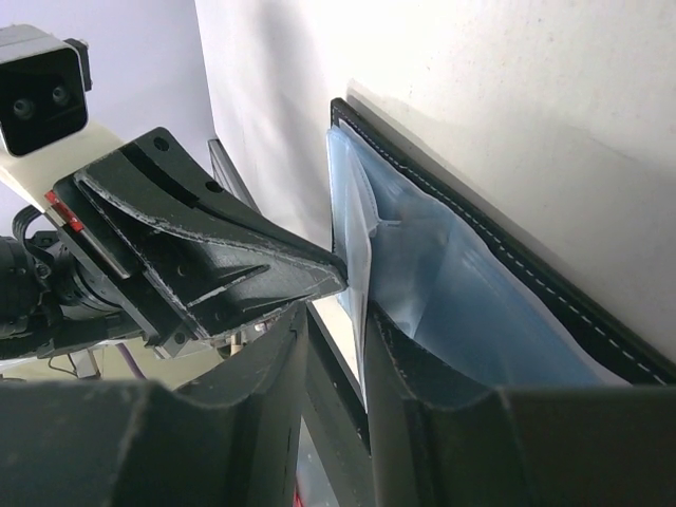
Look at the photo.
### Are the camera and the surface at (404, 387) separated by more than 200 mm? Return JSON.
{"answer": false}

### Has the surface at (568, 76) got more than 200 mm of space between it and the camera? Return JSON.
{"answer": false}

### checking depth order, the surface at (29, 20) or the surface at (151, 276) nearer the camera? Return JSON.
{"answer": "surface at (151, 276)"}

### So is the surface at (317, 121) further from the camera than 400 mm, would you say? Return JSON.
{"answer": false}

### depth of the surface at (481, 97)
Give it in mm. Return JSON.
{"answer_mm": 102}

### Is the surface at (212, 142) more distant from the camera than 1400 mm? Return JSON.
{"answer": false}

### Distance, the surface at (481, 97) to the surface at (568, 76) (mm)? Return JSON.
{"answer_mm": 25}

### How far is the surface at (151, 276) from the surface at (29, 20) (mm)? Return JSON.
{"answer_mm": 519}

